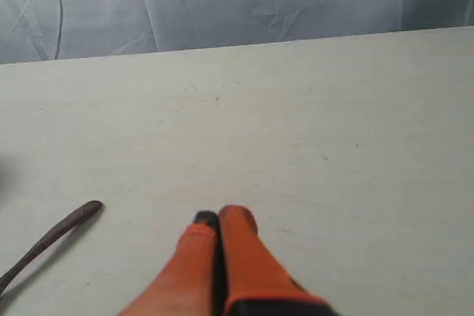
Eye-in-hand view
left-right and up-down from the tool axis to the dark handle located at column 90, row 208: 4.7 inches to the left / 5.0 inches down
